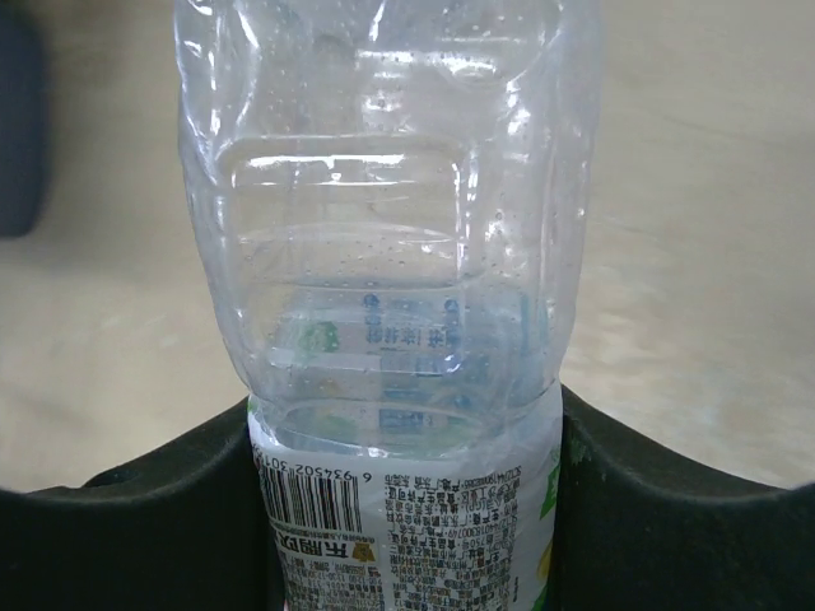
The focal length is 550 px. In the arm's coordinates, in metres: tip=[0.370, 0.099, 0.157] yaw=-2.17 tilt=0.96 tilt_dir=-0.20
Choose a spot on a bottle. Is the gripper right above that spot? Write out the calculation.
Bottle: at (380, 461)
Spot straight below the gripper: (557, 335)
Gap right in the picture ≈ 0.031 m (as if seen from straight overhead; perspective puts the point's pixel left of the landing spot)
Gap up in the picture ≈ -0.003 m
Picture right, in the arm's axes = (cos(yaw), sin(yaw)) = (cos(-2.17), sin(-2.17)) = (-0.564, -0.826)
Picture up, in the arm's axes = (-sin(yaw), cos(yaw)) = (0.826, -0.564)
Move = gap right * picture right + gap up * picture up = 0.031 * (-0.564, -0.826) + (-0.003) * (0.826, -0.564) = (-0.020, -0.024) m
New position = tip + move = (0.370, 0.099) + (-0.020, -0.024) = (0.350, 0.075) m
Length of the move = sqrt((-0.020)^2 + (-0.024)^2) = 0.031 m
Lined up (within 0.02 m)? 0.031 >= 0.02, so no
